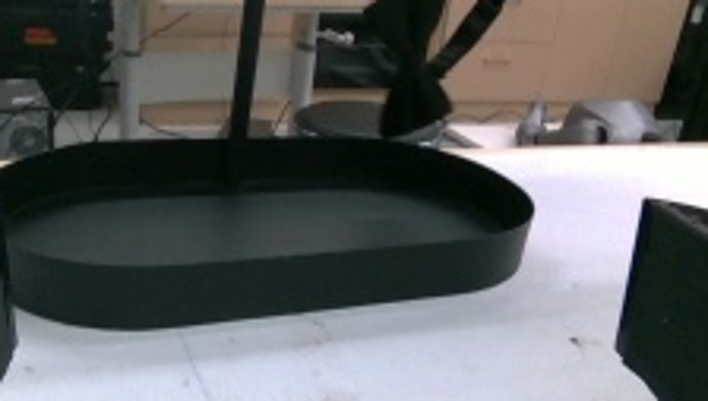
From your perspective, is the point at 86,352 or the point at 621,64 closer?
the point at 86,352

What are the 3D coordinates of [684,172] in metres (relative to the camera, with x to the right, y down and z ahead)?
(0.264, -0.024, 0.604)

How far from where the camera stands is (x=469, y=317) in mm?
332

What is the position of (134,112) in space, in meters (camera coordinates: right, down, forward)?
(-0.629, -0.254, 1.891)

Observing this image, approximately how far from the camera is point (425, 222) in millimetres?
425

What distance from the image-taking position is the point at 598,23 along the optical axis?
3467 mm

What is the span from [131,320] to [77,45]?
2.725 meters

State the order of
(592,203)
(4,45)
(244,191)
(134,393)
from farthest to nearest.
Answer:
(4,45) > (592,203) > (244,191) > (134,393)

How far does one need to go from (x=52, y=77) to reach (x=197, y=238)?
269.9 centimetres

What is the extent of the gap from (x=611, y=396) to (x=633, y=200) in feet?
0.855

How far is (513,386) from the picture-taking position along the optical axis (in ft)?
0.939

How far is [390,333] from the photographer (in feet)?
1.011

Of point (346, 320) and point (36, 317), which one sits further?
point (346, 320)

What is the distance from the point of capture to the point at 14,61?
266.4 cm

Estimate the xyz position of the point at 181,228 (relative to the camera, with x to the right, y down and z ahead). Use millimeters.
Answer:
(-97, 16, 375)

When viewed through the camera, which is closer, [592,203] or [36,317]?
[36,317]

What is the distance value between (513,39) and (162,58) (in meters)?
1.900

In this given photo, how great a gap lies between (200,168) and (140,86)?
1612mm

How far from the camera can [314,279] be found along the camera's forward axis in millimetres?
305

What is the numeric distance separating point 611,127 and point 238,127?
2.405 m

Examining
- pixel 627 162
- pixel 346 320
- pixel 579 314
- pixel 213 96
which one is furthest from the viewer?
pixel 213 96

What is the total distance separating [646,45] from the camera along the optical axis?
11.904ft

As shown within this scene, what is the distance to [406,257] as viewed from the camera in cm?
32.2
